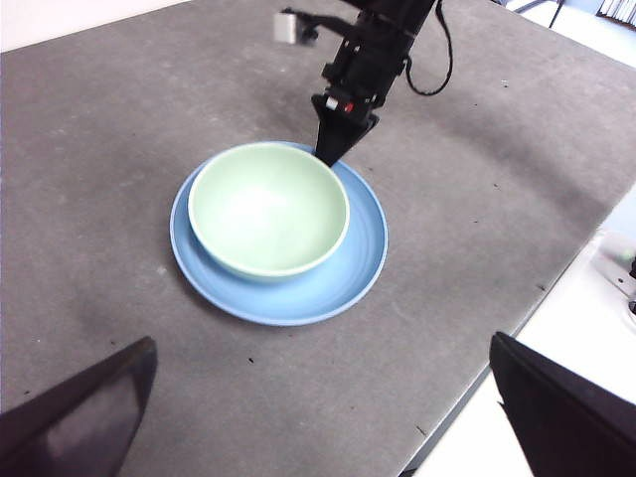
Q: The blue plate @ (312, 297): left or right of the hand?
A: Left!
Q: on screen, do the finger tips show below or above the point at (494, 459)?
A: The finger tips appear above the point at (494, 459) in the camera image.
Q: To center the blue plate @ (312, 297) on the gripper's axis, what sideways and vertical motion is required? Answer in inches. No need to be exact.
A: Move the gripper 1 inch left and 5 inches down.
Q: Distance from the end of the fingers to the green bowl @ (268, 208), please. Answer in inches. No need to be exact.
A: My estimate: 15 inches.
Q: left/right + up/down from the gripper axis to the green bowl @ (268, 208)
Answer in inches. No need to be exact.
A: In gripper coordinates, pointing the fingers straight at the green bowl @ (268, 208) calls for a shift of 2 inches left and 3 inches down.
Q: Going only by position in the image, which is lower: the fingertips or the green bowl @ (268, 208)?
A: The fingertips are lower in the image.
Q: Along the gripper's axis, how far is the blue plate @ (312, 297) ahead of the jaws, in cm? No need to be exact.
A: The blue plate @ (312, 297) is 29 centimeters ahead.
